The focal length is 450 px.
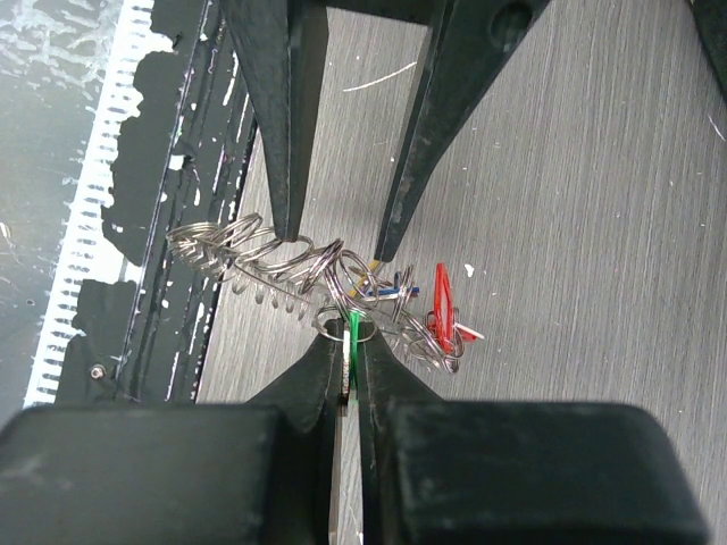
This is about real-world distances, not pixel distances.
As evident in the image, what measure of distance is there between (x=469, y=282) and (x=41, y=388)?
13.68 inches

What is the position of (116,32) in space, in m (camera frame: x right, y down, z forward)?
(-0.199, -0.203, 0.365)

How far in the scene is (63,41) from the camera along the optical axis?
1.192ft

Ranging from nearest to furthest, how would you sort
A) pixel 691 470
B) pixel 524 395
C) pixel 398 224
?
1. pixel 691 470
2. pixel 398 224
3. pixel 524 395

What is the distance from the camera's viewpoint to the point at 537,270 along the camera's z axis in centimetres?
36.0

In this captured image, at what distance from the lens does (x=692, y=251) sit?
36.3 cm

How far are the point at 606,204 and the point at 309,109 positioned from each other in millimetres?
326

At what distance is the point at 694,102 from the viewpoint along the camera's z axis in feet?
1.219

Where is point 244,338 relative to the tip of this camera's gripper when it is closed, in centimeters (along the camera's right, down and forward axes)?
(-8.7, 3.1, 20.3)

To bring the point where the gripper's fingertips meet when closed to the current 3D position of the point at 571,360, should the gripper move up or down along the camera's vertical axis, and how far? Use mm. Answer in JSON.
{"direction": "down", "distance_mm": 49}

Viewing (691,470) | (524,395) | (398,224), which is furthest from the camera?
(524,395)

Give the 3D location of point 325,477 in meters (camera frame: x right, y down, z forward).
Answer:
(-0.005, 0.034, 0.076)

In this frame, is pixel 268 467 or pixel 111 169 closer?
pixel 268 467

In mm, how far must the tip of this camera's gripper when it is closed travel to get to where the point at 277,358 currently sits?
216

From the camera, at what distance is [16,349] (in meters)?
0.347

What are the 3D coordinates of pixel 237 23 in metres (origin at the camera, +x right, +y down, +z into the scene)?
(-0.027, -0.056, 0.098)

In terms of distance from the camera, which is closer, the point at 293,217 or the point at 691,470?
the point at 691,470

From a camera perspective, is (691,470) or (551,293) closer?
(691,470)

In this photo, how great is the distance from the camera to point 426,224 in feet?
1.183

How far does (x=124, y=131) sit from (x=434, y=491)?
1.320 feet

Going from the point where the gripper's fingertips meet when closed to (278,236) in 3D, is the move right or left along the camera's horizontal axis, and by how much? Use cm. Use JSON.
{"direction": "left", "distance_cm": 2.3}

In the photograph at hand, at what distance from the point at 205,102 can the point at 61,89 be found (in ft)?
0.385

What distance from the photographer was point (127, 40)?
364mm

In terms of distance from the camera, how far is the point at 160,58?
364mm

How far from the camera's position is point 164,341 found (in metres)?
0.350

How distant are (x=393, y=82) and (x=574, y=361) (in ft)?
0.889

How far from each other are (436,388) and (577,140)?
0.236 metres
